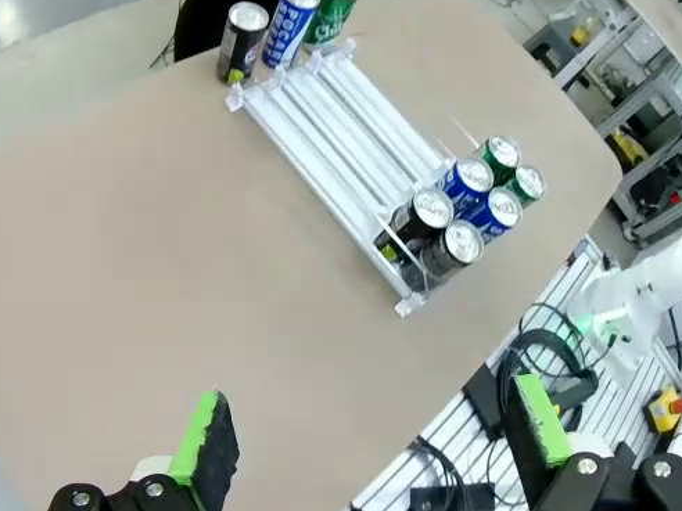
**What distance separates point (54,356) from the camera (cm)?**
46.6 centimetres

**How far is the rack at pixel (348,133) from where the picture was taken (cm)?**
71.5 centimetres

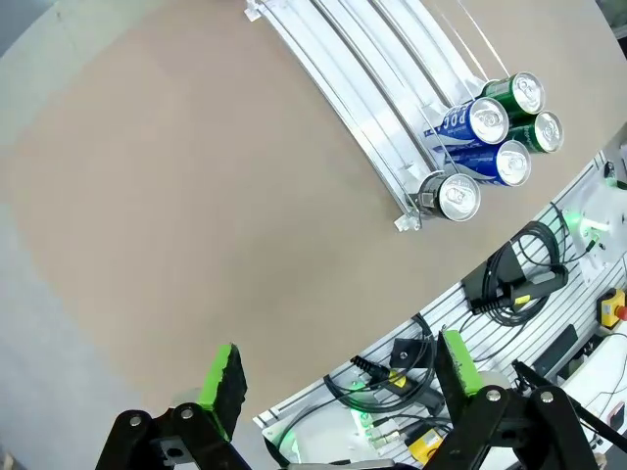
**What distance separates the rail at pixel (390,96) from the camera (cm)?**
45.6 centimetres

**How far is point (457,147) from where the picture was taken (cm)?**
40.3 centimetres

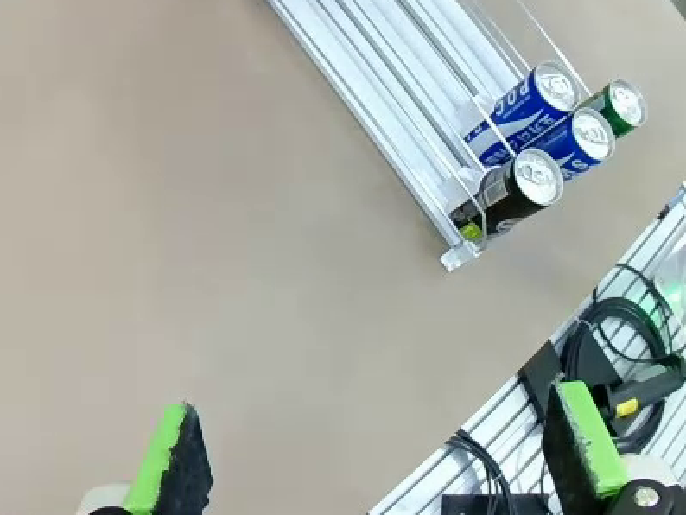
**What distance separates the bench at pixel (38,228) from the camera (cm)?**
47.8 centimetres

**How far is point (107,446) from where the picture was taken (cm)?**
45.8 centimetres

